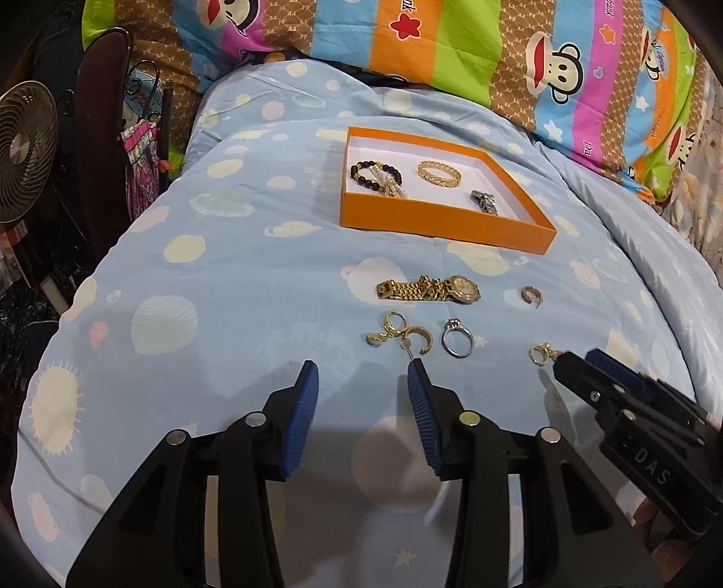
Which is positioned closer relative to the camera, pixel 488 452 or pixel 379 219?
pixel 488 452

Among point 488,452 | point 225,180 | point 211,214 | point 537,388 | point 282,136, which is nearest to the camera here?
point 488,452

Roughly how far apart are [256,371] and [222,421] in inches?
1.26

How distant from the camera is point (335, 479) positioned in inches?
3.97

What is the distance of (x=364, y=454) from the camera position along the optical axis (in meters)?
0.11

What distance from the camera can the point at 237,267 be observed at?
0.569 ft

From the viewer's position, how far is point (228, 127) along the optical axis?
0.45 meters

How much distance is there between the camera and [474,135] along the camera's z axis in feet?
1.40

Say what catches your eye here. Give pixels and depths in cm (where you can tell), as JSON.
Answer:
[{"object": "beaded bracelet", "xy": [374, 177]}, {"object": "round fan", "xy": [25, 149]}, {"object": "gold watch", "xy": [427, 289], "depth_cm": 17.9}, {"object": "gold pearl earring", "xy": [540, 353], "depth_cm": 15.5}, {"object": "small hoop earring", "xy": [528, 294]}, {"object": "orange box", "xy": [447, 225], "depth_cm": 21.3}]

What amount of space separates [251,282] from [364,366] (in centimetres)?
8.8

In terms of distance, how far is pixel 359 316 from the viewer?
0.527ft

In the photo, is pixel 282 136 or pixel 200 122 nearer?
pixel 282 136

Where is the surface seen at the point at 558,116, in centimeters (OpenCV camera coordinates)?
(51.5, -46.3, 47.7)

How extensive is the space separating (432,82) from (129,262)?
1.992 ft

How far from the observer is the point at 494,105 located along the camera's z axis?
1.548 ft

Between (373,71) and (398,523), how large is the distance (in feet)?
2.25

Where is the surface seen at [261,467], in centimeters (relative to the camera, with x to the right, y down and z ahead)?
(-2.8, 4.8, 6.3)

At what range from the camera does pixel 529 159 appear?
431 mm
